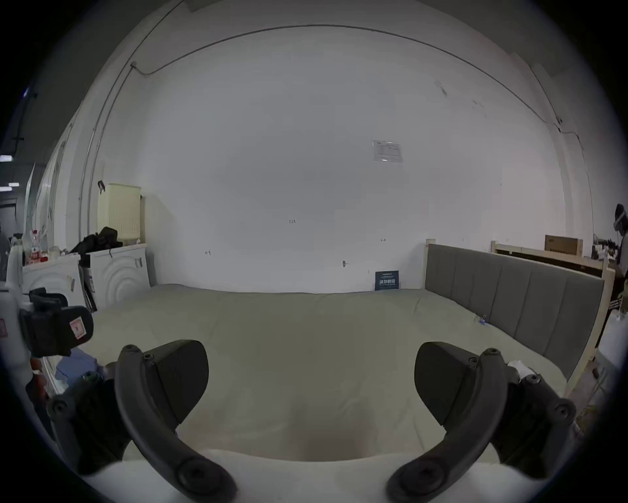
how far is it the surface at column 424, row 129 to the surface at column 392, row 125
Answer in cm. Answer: 29.3
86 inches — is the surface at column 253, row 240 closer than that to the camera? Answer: yes
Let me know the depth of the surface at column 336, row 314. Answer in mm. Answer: 849
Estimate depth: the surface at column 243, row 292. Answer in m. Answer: 1.151
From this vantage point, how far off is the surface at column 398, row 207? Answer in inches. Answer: 46.7
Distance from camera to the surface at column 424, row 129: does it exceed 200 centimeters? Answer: no
